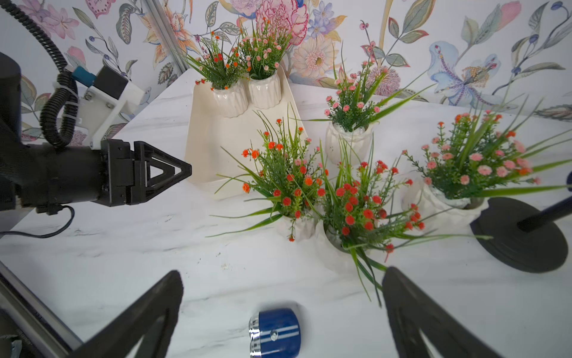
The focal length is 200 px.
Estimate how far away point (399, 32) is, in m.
0.444
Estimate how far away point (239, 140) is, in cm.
52.9
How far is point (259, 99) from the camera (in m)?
0.550
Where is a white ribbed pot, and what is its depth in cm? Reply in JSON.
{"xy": [265, 88], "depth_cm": 52.1}
